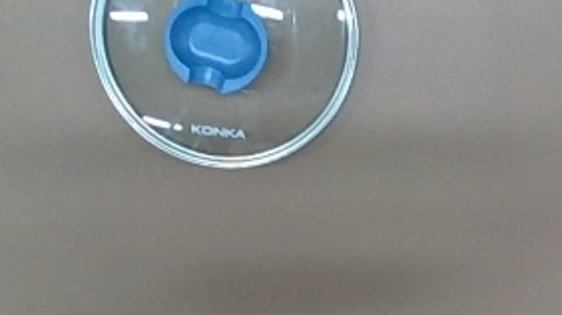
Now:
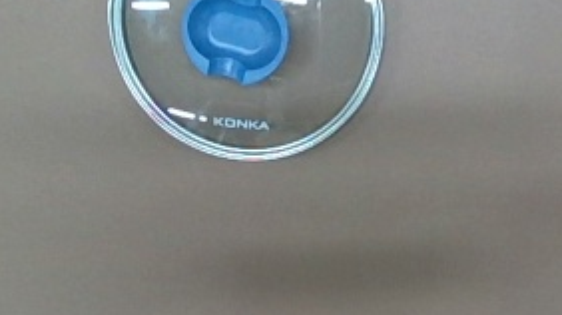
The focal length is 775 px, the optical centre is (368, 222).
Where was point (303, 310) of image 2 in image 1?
out of view
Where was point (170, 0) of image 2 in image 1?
[150, 11]
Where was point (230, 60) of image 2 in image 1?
[209, 69]
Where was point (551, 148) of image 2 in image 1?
[515, 161]
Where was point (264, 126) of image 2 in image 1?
[240, 134]
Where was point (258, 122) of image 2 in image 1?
[234, 130]
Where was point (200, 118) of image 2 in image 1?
[175, 127]
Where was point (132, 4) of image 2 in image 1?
[113, 14]
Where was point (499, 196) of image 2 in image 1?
[466, 206]
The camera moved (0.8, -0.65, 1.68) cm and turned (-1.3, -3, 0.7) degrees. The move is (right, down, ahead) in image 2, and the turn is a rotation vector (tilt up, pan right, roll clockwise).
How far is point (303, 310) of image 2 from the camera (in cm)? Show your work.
Match in image 1: out of view, so can't triangulate
Depth by eye: about 54.9 cm
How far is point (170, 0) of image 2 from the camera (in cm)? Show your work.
Match in image 1: (150, 11)
Lens distortion: small
Without the rotation = (150, 11) rotated by (1.3, 3, -0.7) degrees = (189, -3)
Parallax in x = 189 - 170 = 19 px
Pixels from centre = 189 - 368 = -179 px
Depth = (focal length * move right - pixels from centre * move ahead) / parallax = (775 * 0.8 - (-179) * 1.68) / 19 = (620 - (-300.72)) / 19 = 920.72 / 19 = 48.5 cm
